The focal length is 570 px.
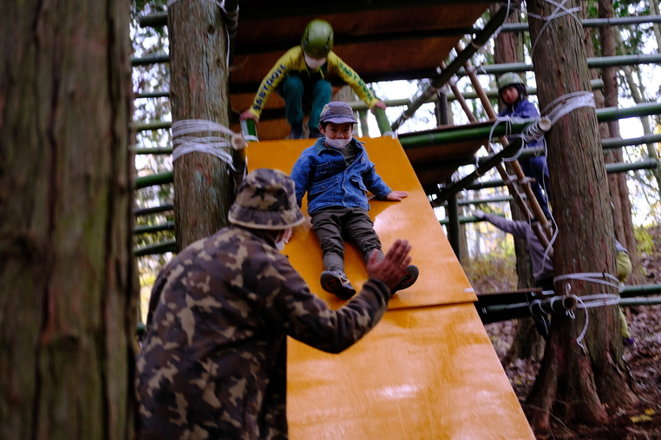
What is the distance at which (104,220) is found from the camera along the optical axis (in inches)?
44.3

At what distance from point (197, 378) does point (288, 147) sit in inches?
123

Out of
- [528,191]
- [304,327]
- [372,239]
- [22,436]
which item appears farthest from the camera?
[528,191]

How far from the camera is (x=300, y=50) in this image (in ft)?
15.9

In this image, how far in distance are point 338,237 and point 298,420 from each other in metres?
1.37

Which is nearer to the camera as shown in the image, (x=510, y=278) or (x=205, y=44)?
(x=205, y=44)

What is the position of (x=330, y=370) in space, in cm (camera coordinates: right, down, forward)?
(0, 78, 293)

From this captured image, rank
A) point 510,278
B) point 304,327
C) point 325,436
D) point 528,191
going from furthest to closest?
point 510,278 → point 528,191 → point 325,436 → point 304,327

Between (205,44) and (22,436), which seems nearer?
(22,436)

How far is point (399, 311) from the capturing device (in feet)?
10.9

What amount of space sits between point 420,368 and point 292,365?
2.18 ft

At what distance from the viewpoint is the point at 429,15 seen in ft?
17.9

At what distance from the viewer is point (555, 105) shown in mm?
4342

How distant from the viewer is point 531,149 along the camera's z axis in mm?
5309

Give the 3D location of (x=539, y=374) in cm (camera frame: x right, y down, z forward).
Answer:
(151, 112, 410)

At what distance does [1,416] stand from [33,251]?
30 cm

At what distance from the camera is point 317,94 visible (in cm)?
502

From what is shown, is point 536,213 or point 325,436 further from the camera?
point 536,213

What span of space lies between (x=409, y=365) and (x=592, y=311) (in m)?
1.79

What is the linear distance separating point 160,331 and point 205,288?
196 mm

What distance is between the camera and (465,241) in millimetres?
15056

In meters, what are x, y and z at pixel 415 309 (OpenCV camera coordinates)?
(0.50, 0.53, 3.36)

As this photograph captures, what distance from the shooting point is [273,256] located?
1.84 metres
